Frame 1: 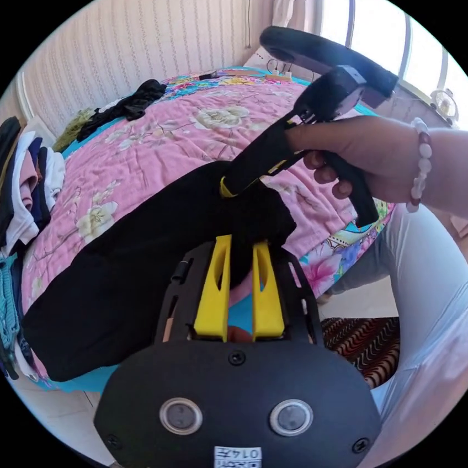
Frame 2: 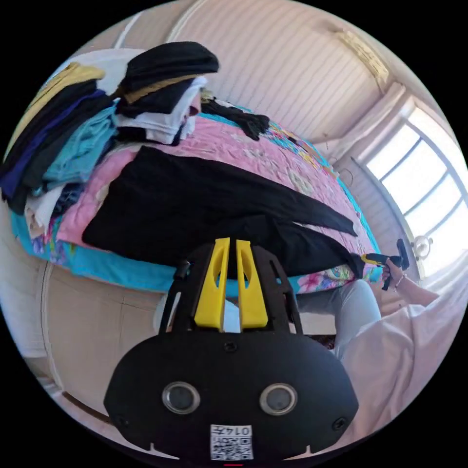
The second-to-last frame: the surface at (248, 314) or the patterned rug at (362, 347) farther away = The patterned rug at (362, 347)
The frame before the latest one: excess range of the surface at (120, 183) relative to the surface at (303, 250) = 7.3 centimeters
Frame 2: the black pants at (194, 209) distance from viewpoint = 30.1 centimeters
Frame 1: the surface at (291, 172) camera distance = 27.3 centimeters
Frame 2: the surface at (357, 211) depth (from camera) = 103.4 centimeters
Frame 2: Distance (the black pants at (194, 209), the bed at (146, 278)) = 19.6 centimeters
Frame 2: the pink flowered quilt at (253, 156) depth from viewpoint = 60.4 centimeters
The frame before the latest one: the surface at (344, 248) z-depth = 24.7 centimeters
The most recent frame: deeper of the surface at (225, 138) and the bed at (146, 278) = The surface at (225, 138)
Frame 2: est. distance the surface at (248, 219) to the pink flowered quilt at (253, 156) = 44.9 centimeters
